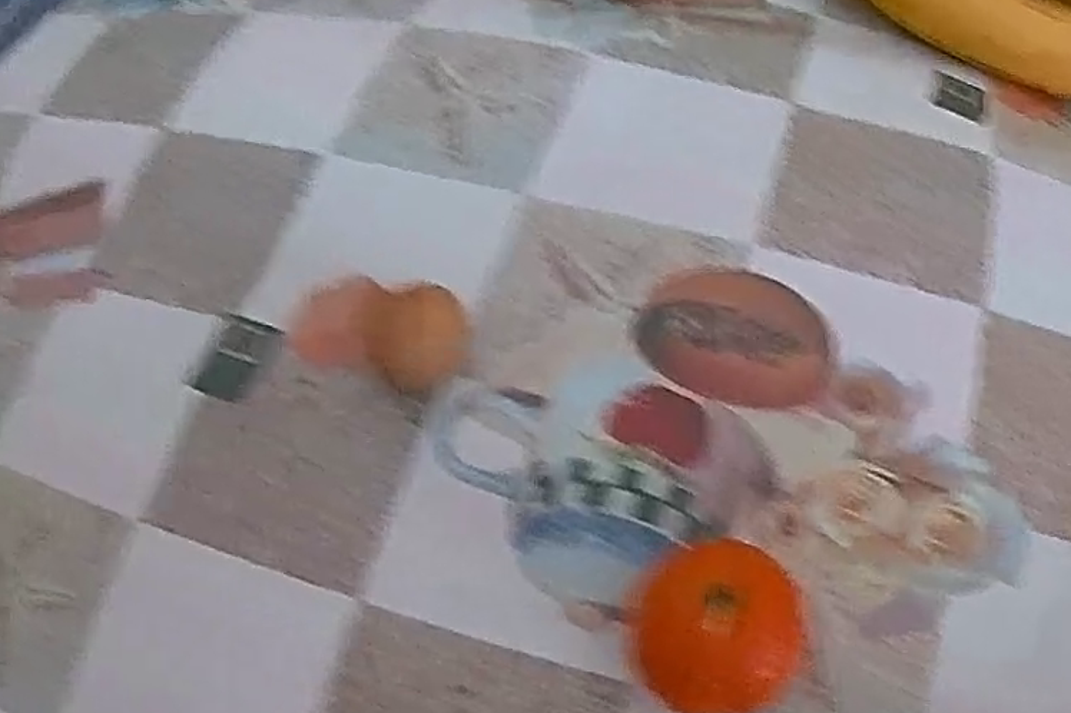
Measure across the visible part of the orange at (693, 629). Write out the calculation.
Physical span ~ 3.5 cm
Edge pixels: (633, 629), (805, 629)
Apparent span = 805 - 633 = 172 px
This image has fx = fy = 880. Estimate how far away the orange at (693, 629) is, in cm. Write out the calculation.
Depth = focal length * physical span / apparent span = 880 * 3.5 / 172 = 17.9 cm
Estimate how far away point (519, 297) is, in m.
0.231
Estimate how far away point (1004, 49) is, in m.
0.265
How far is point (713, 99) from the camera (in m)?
0.261
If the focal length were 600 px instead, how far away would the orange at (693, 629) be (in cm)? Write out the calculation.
Depth = focal length * physical span / apparent span = 600 * 3.5 / 172 = 12.2 cm
